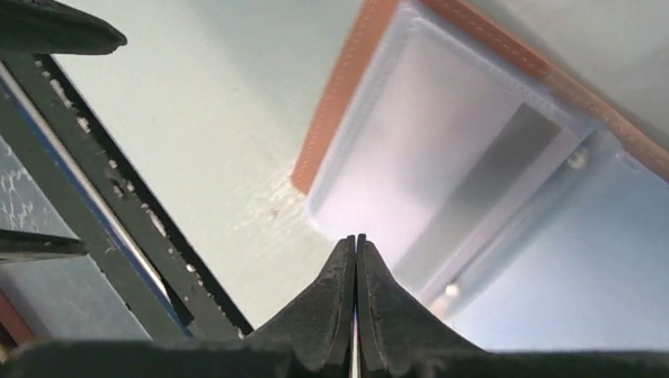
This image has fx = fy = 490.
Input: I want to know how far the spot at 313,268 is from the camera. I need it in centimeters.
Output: About 23.6 cm
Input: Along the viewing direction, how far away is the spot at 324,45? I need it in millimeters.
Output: About 176 mm
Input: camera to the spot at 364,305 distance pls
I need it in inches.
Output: About 3.6 in
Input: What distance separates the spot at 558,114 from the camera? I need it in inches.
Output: About 5.1 in
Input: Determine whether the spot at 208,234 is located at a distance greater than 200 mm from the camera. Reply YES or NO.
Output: YES
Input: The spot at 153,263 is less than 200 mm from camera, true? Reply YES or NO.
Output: NO
